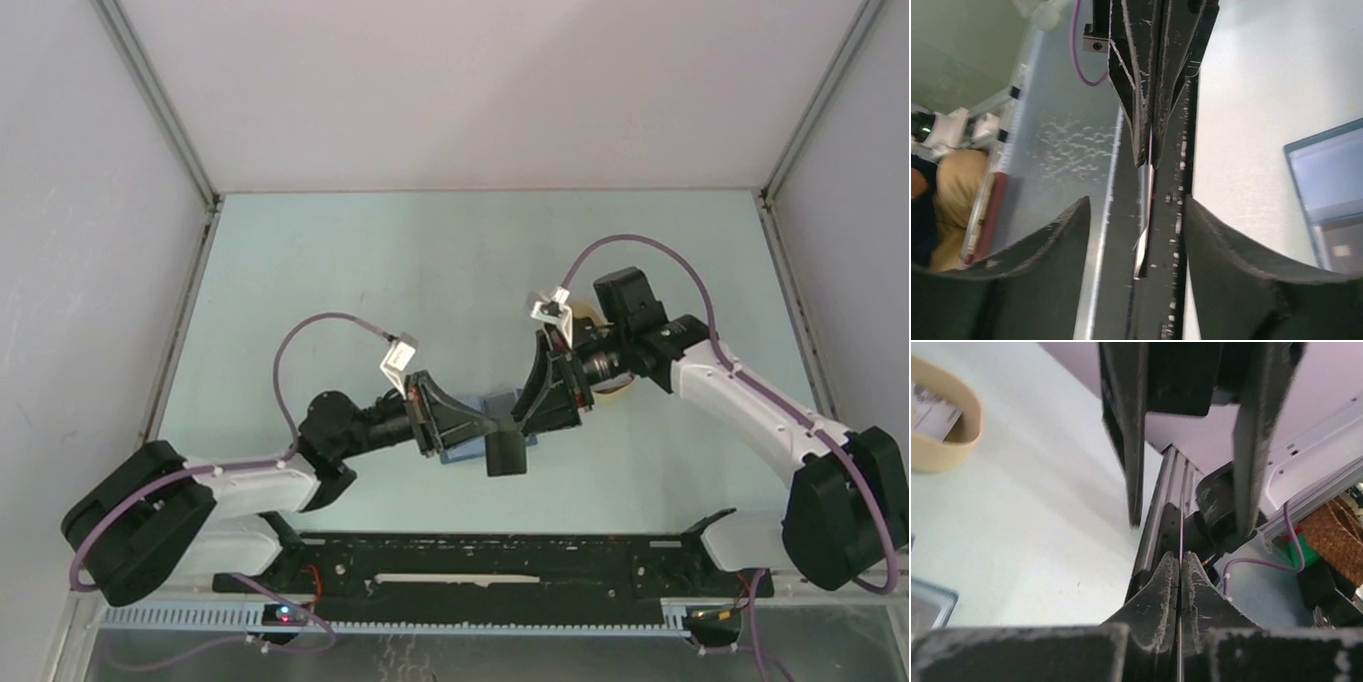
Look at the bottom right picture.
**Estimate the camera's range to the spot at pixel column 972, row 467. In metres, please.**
0.380 m

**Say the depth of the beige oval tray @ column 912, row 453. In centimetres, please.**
31.5 cm

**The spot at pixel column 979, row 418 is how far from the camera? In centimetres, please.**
36.3 cm

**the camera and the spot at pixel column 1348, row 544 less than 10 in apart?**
no

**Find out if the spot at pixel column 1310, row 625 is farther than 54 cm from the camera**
yes

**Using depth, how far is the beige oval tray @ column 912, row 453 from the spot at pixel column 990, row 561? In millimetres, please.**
104 mm

